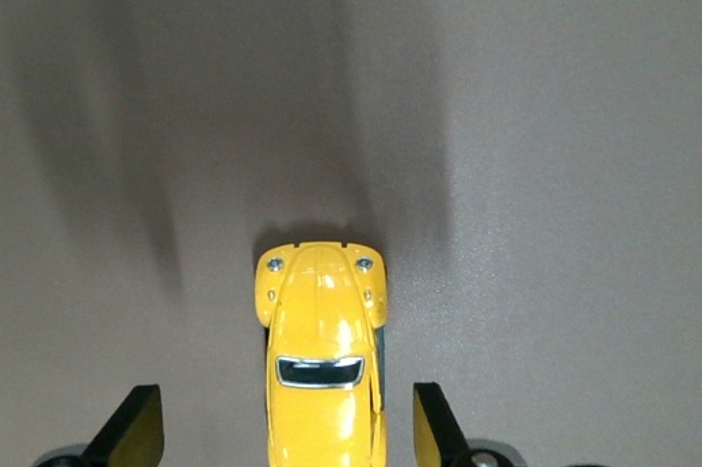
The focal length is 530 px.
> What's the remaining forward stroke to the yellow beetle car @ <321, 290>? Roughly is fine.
around 1 cm
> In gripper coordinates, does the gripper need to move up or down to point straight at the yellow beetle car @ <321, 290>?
up
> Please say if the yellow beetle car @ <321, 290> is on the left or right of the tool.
right
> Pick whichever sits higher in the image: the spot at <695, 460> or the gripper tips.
the gripper tips
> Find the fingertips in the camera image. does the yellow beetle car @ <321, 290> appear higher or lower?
higher
